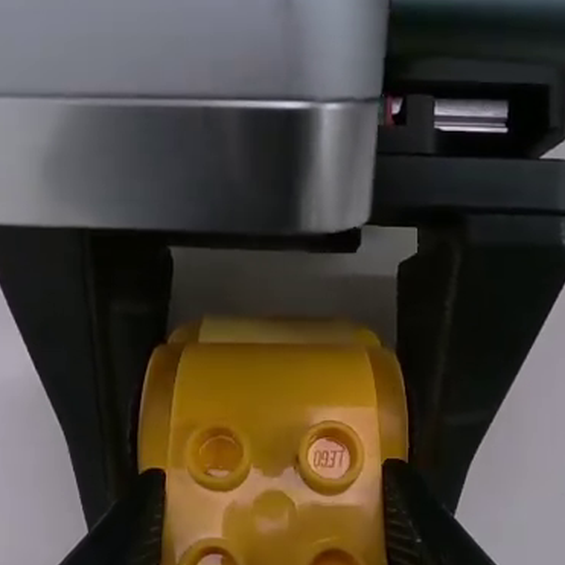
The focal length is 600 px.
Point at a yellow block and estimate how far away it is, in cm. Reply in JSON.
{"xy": [270, 436], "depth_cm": 8.8}
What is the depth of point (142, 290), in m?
0.133
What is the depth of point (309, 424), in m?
0.088
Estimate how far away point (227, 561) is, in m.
0.063
